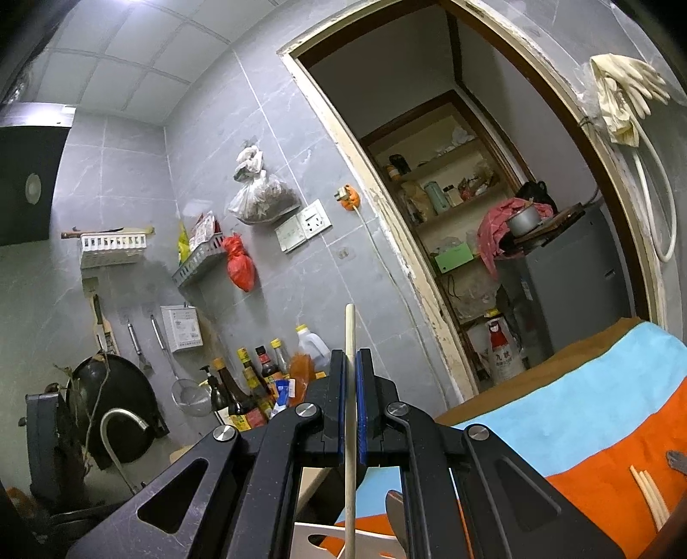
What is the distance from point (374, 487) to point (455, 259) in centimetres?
160.7

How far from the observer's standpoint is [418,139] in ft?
5.950

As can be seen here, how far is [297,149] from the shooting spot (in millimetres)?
716

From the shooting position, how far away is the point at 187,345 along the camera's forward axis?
746 mm

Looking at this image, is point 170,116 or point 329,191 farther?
point 170,116

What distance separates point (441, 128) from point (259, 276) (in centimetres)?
185.5

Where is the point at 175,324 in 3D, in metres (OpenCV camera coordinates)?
(-0.558, 0.112, 0.734)

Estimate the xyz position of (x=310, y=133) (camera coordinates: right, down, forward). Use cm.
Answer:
(-10.5, -47.3, 69.4)

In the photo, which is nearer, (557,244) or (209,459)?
(209,459)

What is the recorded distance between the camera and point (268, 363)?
80.2 centimetres

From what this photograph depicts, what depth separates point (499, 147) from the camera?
143.3cm

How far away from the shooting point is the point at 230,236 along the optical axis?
31.56 inches

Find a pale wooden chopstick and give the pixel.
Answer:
(350, 326)

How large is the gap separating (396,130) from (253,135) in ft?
4.572

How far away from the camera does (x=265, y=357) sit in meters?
0.802

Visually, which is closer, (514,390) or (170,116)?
(514,390)

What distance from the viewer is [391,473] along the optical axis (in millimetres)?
303

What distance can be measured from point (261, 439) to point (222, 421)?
80.2 cm
